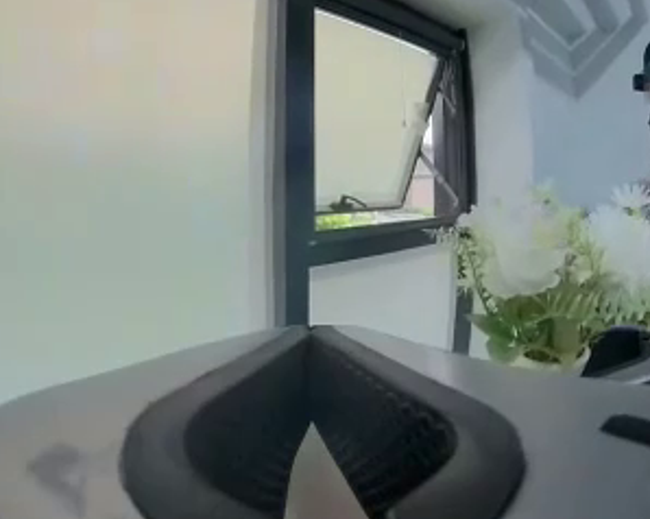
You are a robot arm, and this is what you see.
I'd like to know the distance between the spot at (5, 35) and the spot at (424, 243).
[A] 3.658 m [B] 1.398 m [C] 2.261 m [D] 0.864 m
B
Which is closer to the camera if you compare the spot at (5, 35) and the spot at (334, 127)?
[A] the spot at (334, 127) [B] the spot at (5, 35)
B
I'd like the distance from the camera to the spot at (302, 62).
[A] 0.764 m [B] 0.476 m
A
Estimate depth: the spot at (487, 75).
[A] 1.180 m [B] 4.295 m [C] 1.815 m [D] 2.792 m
A
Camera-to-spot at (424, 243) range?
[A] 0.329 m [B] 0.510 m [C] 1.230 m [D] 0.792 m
C
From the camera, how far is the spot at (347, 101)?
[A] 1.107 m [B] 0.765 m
A
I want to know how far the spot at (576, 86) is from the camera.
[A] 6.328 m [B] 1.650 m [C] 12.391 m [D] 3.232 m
B
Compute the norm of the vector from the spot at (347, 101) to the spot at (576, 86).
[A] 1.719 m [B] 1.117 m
A
